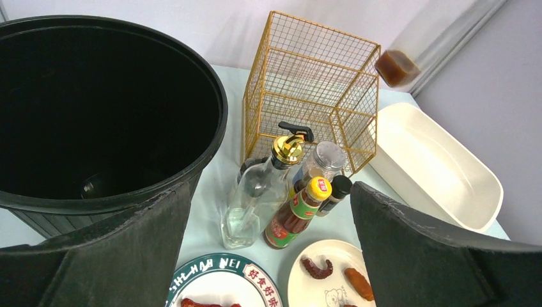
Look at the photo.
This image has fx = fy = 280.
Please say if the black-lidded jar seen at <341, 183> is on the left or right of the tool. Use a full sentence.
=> The black-lidded jar seen at <341, 183> lies to the gripper's right.
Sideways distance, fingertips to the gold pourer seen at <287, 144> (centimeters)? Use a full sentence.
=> The left/right gap between the gripper fingers and the gold pourer seen at <287, 144> measures 1.7 centimeters to the right.
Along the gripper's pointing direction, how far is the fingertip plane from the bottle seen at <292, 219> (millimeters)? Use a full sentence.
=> To be level with the bottle seen at <292, 219>, the gripper must still advance 112 millimeters.
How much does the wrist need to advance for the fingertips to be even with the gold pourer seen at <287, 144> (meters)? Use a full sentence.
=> Projected onto the approach axis, the distance from the fingertips to the gold pourer seen at <287, 144> comes to 0.117 meters.
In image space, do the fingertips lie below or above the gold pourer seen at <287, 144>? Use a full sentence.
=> The fingertips appear below the gold pourer seen at <287, 144> in the picture.
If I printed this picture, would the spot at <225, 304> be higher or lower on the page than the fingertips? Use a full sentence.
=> In the picture, the spot at <225, 304> appears lower than the fingertips.
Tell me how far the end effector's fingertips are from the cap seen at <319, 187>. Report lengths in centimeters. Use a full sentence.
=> The distance from the fingertips to the cap seen at <319, 187> is 23.1 centimeters.
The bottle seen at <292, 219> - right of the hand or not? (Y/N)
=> Y
